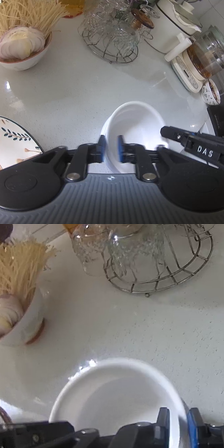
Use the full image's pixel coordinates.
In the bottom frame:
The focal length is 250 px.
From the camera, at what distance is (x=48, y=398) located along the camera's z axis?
322 millimetres

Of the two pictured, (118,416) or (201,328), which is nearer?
(118,416)

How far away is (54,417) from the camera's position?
18.7 centimetres

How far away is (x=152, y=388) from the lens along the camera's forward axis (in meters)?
0.173

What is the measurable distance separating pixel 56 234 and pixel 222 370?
0.494 metres

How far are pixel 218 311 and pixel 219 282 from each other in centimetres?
4.7

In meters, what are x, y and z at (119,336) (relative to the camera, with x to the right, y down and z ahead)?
(0.009, 0.000, 0.320)

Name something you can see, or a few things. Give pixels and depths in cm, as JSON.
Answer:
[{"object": "white bowl", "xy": [112, 395], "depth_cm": 19.5}]

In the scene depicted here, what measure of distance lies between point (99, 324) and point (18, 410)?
0.173m

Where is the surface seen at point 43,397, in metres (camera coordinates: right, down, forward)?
(-0.097, 0.081, 0.327)

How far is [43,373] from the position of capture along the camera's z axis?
349 mm

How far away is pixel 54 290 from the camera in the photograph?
0.441 meters

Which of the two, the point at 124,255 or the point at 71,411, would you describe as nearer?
the point at 71,411

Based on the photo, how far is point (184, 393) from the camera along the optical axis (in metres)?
0.243

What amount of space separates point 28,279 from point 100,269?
0.415 feet

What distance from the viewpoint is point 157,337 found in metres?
0.292

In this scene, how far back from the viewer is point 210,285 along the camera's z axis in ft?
0.974

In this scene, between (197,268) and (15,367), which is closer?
(197,268)
